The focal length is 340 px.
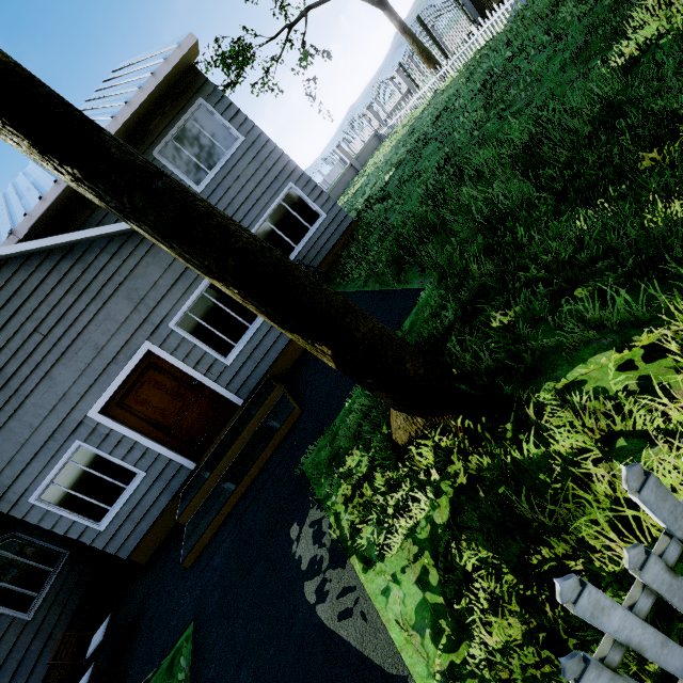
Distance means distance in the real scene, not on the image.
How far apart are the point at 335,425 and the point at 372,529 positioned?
1.71 metres

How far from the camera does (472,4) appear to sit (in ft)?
77.2

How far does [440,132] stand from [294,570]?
11811 mm

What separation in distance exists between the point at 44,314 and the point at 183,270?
2.41 meters

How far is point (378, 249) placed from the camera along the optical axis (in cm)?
813

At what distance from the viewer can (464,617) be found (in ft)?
6.71

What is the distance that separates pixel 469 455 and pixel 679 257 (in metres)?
2.05

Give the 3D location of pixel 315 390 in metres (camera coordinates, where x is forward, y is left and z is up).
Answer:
(5.84, 0.45, -0.83)

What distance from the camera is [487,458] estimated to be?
2576 mm

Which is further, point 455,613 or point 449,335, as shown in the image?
point 449,335

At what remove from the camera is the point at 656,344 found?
218 centimetres

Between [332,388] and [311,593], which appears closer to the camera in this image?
[311,593]

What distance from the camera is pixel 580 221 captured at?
3.32 meters

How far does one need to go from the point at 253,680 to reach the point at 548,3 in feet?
49.6

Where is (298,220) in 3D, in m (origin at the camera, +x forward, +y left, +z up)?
(10.25, 1.30, 3.64)

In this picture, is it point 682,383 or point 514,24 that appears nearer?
point 682,383

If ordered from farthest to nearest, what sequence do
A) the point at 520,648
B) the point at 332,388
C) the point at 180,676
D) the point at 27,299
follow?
the point at 27,299
the point at 332,388
the point at 180,676
the point at 520,648

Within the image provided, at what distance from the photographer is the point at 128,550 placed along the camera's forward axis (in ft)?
22.7

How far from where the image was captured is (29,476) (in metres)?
6.20

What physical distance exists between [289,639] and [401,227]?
22.9 feet

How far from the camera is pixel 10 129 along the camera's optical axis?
192 centimetres

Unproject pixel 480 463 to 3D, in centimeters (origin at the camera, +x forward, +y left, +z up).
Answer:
(260, -106, -93)

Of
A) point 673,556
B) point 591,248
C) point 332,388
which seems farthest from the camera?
point 332,388
